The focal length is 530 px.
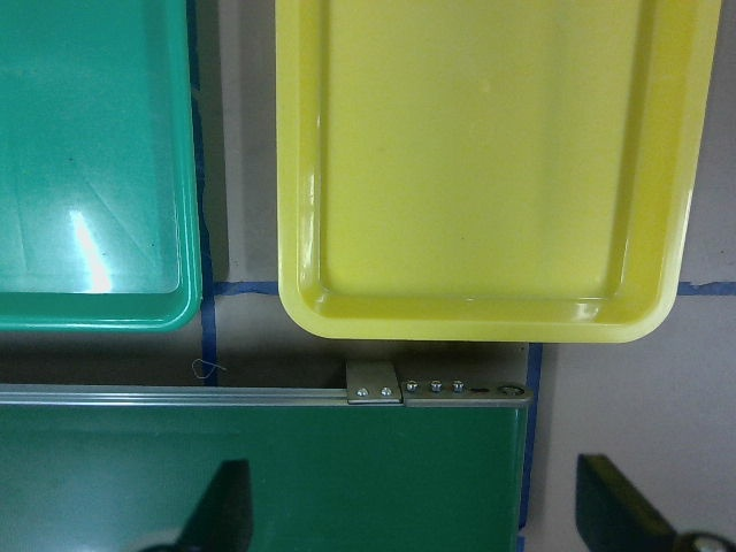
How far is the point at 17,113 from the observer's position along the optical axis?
1.126ft

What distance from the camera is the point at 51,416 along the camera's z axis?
319 mm

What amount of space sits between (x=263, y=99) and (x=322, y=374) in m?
0.20

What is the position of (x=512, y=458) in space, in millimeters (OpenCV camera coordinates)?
(88, 113, 332)

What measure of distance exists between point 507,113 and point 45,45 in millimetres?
297

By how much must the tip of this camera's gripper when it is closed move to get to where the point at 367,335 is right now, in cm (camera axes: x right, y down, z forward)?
(-1.4, -1.9, 19.4)

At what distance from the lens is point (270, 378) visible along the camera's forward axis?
391 millimetres

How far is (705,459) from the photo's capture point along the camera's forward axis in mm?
413

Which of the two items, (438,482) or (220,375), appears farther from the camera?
(220,375)

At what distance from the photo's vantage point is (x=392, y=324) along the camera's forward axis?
35.3 cm

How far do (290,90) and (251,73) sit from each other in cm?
4.3

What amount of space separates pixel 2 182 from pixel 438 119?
291 mm

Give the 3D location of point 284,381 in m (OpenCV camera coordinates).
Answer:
(-0.063, 0.077, 0.392)

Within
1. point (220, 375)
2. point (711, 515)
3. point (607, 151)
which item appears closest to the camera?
point (607, 151)

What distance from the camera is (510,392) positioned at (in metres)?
0.33

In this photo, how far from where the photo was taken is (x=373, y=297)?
37.5cm

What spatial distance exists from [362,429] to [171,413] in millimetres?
115

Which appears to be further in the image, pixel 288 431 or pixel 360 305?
pixel 360 305

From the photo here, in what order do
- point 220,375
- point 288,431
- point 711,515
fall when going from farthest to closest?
point 711,515 → point 220,375 → point 288,431

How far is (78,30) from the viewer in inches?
13.09

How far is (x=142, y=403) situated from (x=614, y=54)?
1.203 feet

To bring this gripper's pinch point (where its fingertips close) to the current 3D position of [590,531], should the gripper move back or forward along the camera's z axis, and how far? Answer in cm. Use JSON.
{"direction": "back", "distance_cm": 2.4}

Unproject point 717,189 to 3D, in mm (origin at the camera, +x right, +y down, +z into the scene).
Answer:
(237, -60, 365)

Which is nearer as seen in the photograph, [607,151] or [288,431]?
[288,431]

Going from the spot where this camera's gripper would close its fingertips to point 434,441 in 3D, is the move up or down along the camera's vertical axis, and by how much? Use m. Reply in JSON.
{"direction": "down", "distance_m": 0.043}

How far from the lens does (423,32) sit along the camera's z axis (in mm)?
337

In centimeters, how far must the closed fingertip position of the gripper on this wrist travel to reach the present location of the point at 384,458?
17.8
